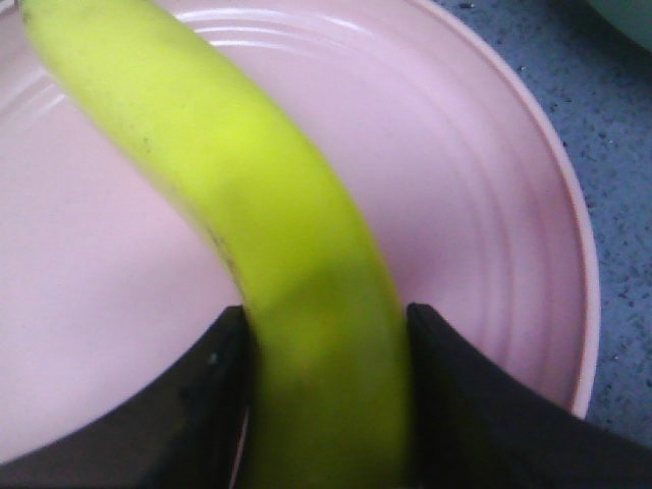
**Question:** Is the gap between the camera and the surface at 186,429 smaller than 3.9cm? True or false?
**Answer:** False.

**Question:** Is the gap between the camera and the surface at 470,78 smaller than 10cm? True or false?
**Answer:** False.

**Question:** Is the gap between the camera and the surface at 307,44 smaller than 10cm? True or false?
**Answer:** False.

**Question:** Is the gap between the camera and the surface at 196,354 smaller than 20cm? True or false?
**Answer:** True.

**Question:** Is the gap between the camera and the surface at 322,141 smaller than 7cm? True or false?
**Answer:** False.

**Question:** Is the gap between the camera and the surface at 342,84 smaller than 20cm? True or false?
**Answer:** True.

